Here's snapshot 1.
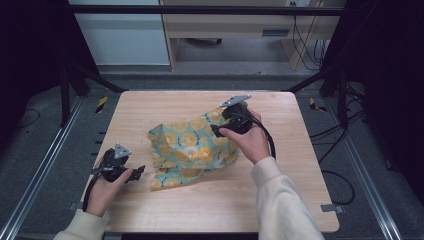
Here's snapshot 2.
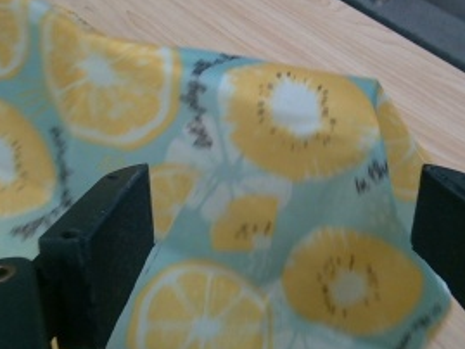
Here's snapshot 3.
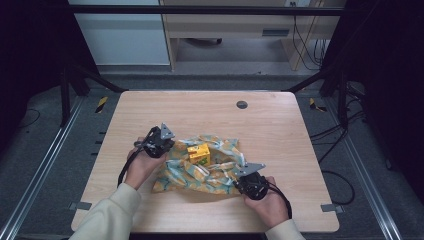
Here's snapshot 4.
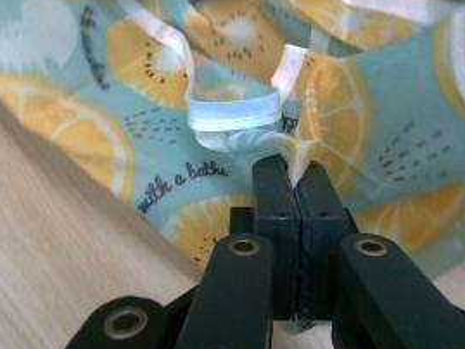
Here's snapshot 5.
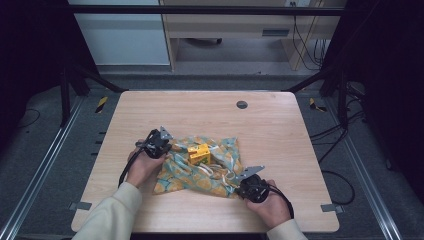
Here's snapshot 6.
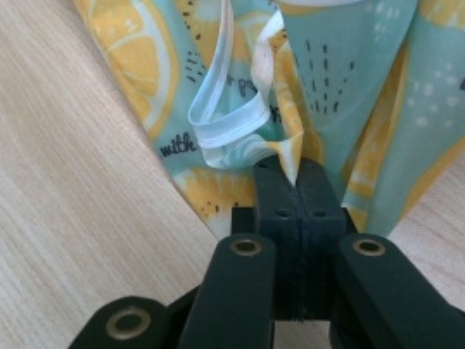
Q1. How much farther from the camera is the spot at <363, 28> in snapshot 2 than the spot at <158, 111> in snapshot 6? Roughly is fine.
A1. 0.28 meters

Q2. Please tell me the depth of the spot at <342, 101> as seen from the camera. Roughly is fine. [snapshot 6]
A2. 0.09 meters

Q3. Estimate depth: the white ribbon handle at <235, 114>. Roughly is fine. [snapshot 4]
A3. 0.11 meters

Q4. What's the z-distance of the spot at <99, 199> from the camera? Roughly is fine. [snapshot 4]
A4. 0.14 meters

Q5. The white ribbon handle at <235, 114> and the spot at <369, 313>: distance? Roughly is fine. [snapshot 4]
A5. 0.07 meters

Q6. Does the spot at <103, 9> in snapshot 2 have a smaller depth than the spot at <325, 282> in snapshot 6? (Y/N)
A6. N

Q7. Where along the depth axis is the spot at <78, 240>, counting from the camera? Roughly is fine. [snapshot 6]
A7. 0.11 meters

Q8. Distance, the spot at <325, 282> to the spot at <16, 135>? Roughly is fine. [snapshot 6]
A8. 0.11 meters

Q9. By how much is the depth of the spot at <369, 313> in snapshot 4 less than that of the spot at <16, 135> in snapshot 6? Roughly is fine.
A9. 0.07 meters

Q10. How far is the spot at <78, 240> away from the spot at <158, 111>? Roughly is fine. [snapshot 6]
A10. 0.05 meters

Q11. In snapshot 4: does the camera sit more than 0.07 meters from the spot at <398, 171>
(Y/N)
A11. Y

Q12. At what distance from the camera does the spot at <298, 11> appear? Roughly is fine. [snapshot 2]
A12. 0.39 meters

